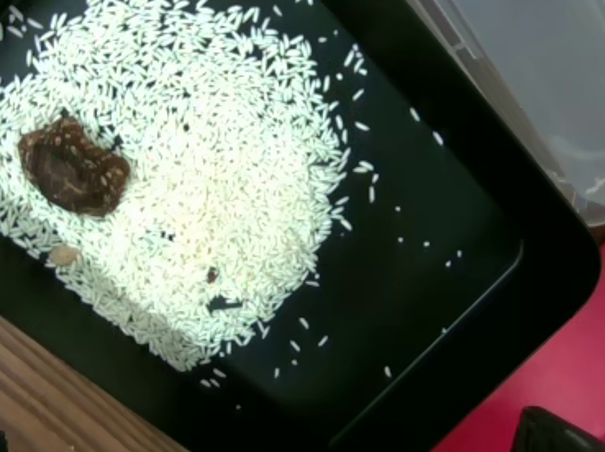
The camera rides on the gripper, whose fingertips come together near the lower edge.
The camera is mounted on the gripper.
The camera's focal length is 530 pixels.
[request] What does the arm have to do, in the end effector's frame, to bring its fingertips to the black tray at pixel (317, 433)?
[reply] 1.2 inches right / 5.5 inches down / 5.5 inches forward
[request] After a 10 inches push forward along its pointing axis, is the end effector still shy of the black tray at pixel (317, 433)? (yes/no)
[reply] no
